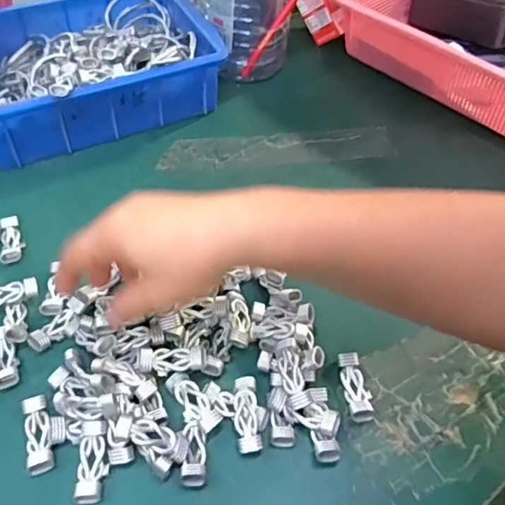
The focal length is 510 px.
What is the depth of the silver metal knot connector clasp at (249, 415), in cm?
32.6
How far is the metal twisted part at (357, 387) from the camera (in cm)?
34.2
